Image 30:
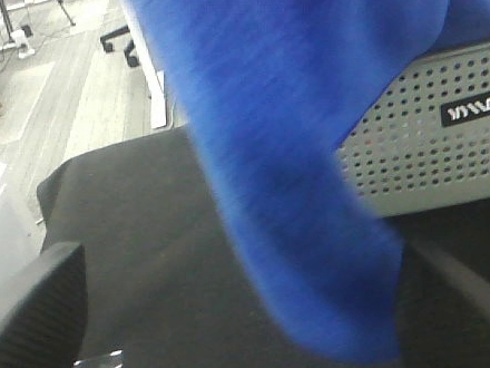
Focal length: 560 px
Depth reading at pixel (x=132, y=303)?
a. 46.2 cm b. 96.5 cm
a
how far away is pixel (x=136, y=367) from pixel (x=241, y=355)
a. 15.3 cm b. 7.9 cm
b
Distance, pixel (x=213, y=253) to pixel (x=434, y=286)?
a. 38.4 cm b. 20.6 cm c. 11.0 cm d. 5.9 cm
a
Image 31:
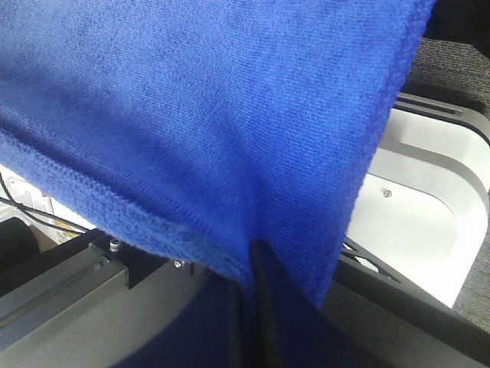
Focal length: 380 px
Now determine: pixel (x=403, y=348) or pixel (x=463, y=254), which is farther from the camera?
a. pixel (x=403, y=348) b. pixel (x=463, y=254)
b
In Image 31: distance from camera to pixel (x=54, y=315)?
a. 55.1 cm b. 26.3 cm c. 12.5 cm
b
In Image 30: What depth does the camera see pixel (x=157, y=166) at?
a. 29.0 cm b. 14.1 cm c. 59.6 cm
c
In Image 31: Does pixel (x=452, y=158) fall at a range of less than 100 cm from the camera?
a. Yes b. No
a
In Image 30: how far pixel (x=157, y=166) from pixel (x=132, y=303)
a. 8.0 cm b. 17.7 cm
b
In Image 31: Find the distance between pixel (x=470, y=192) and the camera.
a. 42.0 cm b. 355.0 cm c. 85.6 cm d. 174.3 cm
a
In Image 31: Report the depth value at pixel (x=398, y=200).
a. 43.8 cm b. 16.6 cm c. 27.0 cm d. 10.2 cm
a
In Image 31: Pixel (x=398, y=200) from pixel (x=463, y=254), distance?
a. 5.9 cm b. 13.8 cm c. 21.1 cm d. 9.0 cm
d
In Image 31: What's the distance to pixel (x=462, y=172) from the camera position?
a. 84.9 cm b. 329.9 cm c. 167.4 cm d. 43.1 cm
d
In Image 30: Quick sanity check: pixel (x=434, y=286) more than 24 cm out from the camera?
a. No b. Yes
a
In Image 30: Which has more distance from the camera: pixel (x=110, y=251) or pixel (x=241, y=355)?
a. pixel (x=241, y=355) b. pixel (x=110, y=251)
b
